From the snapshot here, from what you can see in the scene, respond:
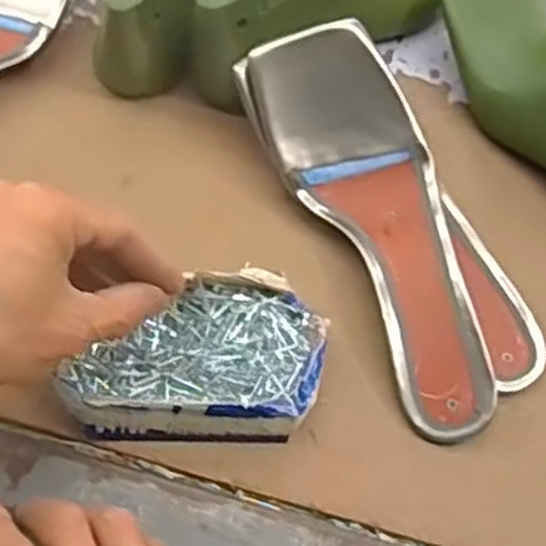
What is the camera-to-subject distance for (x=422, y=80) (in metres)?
0.545

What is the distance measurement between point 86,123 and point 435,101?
0.219 meters

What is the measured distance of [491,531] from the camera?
394 millimetres

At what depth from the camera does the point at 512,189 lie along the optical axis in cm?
52.1

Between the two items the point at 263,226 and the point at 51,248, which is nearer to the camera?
the point at 51,248

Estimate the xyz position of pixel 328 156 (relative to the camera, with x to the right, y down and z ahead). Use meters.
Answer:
(0.031, -0.064, 0.468)

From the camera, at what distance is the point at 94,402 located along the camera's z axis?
0.374 m

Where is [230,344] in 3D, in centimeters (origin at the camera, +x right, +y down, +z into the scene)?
(-2.1, 3.6, 40.9)

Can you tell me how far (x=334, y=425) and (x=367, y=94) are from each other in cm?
18.5

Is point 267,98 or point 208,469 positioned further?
point 267,98

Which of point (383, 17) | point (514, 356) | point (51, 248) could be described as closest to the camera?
point (51, 248)

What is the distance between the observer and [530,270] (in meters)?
0.488

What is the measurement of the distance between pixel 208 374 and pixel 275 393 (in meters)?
0.035

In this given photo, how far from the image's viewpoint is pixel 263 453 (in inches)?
15.77

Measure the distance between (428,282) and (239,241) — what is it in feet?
0.344

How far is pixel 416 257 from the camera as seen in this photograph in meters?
0.443

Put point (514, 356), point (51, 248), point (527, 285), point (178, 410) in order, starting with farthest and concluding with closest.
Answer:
point (527, 285) → point (514, 356) → point (178, 410) → point (51, 248)

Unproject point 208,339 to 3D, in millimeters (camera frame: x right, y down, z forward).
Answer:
(-32, 33, 411)

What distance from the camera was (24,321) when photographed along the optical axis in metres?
0.299

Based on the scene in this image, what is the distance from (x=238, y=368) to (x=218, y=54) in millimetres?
184

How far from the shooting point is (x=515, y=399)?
1.417 feet

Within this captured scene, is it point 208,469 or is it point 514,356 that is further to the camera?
point 514,356

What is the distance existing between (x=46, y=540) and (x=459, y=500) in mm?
201
